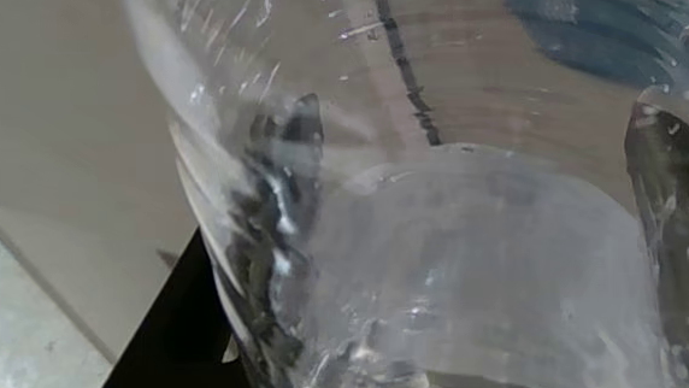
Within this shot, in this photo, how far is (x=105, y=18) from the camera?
1.126 feet

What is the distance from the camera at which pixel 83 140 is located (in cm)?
45.3

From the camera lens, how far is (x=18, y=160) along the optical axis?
0.53 meters

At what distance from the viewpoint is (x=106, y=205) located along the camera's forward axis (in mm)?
511

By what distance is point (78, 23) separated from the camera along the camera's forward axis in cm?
35.6

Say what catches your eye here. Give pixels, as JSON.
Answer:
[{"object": "bottle", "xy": [551, 81]}]

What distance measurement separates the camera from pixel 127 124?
1.347 ft

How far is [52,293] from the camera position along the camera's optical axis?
0.82m

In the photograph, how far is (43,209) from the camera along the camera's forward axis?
0.57 metres

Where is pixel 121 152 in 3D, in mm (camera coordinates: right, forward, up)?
(-121, 440, 23)
